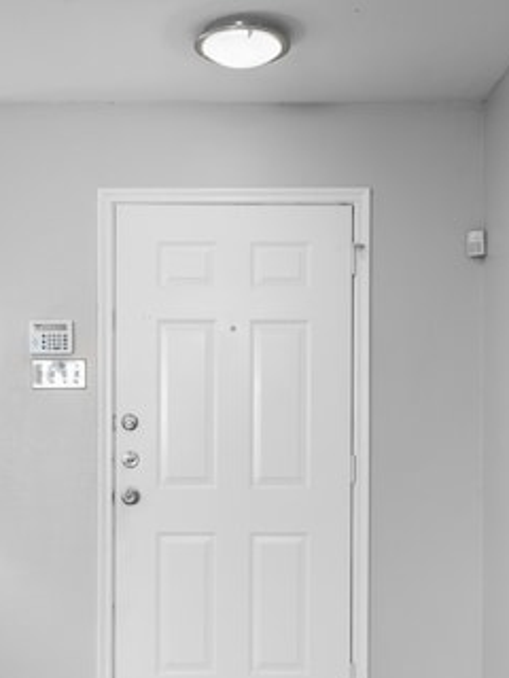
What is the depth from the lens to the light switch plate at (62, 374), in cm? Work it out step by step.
Edge pixels: (31, 374), (87, 374)
Real size parallel to the image plane: about 21.5 cm
Size in pixels = 87 - 31 = 56 px
Focal length: about 910 px
Depth = focal length * real size / size in pixels = 910 * 21.5 / 56 = 349.4 cm
